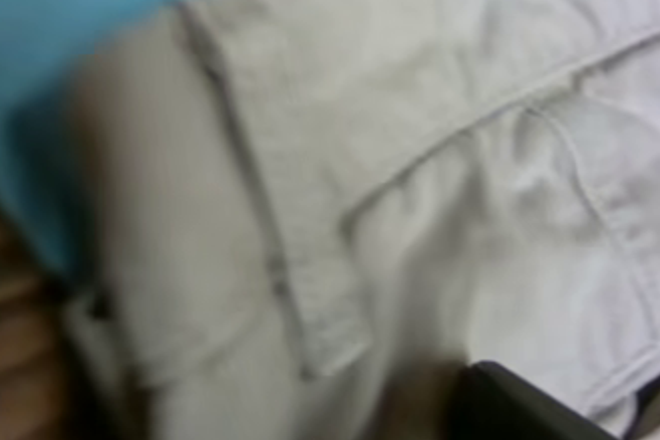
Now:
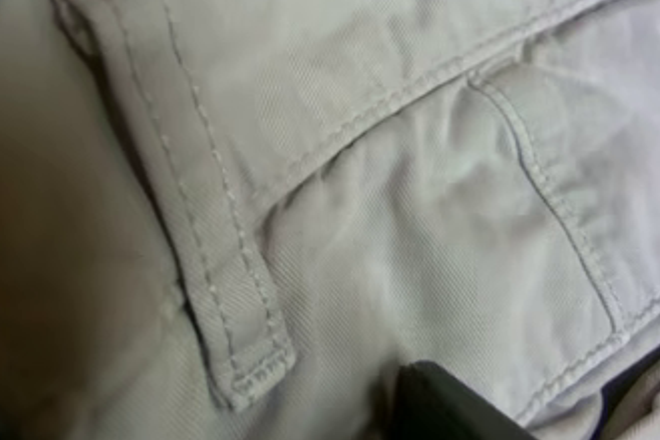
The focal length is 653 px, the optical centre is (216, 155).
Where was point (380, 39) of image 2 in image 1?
[452, 63]
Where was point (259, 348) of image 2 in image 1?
[341, 327]
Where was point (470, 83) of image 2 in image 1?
[528, 107]
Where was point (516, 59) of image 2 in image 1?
[567, 88]
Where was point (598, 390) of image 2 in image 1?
[634, 391]
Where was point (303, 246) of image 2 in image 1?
[386, 241]
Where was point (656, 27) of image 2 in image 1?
out of view
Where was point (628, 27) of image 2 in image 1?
out of view
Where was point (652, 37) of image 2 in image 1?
out of view
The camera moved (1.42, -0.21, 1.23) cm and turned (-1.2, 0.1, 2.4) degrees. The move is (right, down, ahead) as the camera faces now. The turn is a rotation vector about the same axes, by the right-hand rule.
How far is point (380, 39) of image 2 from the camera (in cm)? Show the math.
Same point in image 1: (452, 63)
Lens distortion: small
With the camera's turn undone = (452, 63) rotated by (1.2, -0.1, -2.4) degrees = (447, 39)
Disparity in x = 447 - 380 = 67 px
Pixels from centre = 447 - 216 = 231 px
Depth = (focal length · move right - pixels from centre · move ahead) / disparity = (653 · 1.42 - 231 · 1.23) / 67 = (927.26 - 284.13) / 67 = 643.13 / 67 = 9.6 cm
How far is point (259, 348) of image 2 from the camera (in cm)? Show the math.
Same point in image 1: (341, 327)
Lens distortion: small
With the camera's turn undone = (341, 327) rotated by (1.2, -0.1, -2.4) degrees = (346, 307)
Disparity in x = 346 - 259 = 87 px
Pixels from centre = 346 - 216 = 130 px
Depth = (focal length · move right - pixels from centre · move ahead) / disparity = (653 · 1.42 - 130 · 1.23) / 87 = (927.26 - 159.9) / 87 = 767.36 / 87 = 8.8 cm
